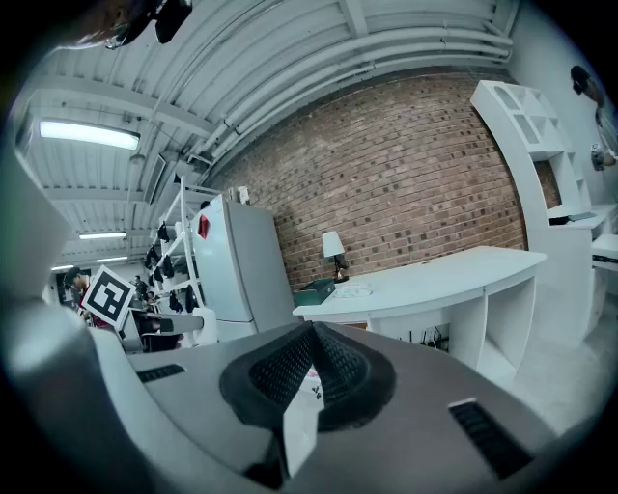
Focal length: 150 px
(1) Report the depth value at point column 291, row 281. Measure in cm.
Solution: ~145.8 cm.
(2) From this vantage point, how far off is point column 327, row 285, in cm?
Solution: ~85.1 cm.
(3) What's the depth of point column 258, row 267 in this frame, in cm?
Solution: ~108.8 cm.
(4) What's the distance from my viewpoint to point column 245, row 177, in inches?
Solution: ~67.4 in.
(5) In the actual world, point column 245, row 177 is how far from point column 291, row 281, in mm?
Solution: ~1441 mm.
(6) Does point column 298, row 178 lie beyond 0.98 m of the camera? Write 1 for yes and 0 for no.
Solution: 1
